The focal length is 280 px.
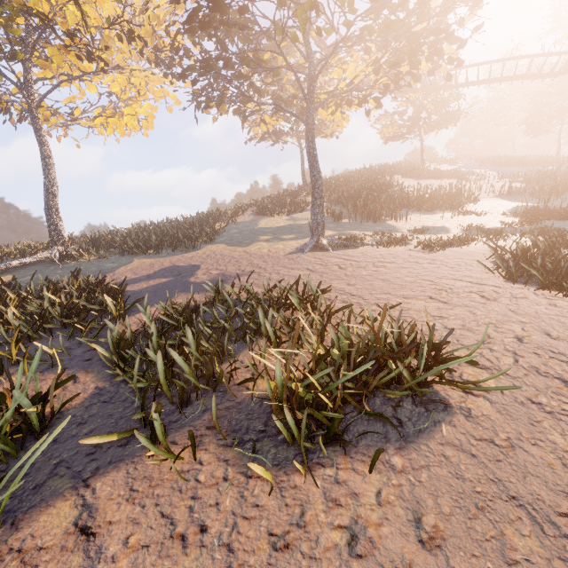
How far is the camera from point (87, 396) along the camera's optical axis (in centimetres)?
493

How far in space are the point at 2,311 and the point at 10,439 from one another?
722 centimetres

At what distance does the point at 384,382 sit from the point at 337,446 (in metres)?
1.47

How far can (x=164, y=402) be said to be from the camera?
15.0ft

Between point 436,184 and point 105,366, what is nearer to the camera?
point 105,366

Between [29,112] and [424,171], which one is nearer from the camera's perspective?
[29,112]

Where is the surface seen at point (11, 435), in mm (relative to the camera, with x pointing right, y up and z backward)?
(-3804, -2109, -3959)

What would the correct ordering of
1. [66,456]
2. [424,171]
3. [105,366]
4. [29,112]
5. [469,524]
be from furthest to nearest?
[424,171], [29,112], [105,366], [66,456], [469,524]

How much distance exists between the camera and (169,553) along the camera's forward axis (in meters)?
2.60

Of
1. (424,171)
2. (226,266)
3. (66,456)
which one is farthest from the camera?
(424,171)

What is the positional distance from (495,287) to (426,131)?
30.1 m

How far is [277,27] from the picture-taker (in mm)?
11484

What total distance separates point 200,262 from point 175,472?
458 inches

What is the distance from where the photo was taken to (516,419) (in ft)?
12.7

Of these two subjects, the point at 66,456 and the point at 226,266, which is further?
the point at 226,266

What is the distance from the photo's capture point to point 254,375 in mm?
5051

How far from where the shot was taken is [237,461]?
11.2 feet

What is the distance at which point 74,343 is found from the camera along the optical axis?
6.93 meters

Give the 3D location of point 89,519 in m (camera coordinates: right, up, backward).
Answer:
(-2.01, -2.43, -2.93)

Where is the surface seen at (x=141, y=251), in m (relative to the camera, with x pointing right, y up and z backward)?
(-8.60, 1.96, -17.16)

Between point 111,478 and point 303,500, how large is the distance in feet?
7.48

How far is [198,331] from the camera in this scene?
21.6 feet

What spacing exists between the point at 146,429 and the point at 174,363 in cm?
127
